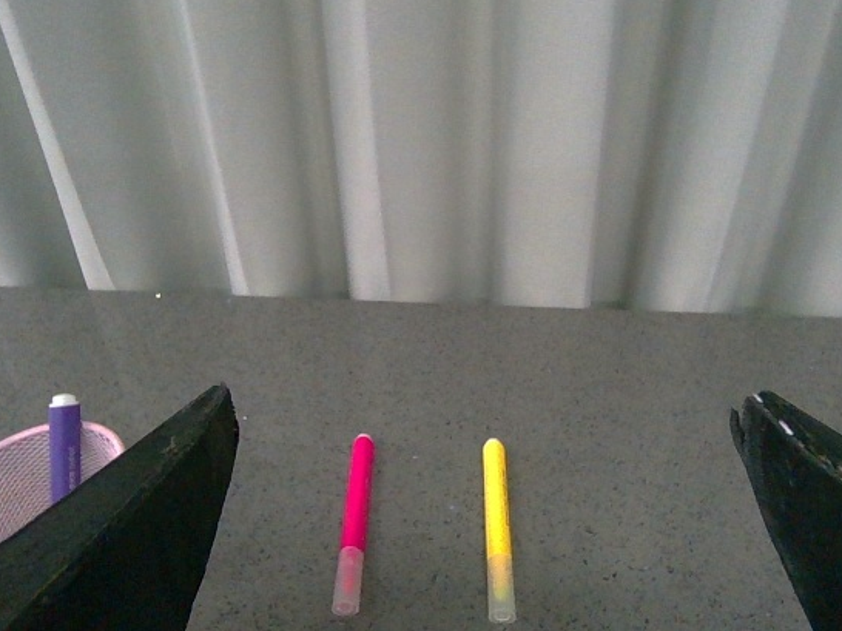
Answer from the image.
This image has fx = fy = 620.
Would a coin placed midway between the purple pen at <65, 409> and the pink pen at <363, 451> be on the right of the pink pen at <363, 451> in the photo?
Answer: No
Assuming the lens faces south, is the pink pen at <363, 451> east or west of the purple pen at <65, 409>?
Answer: West
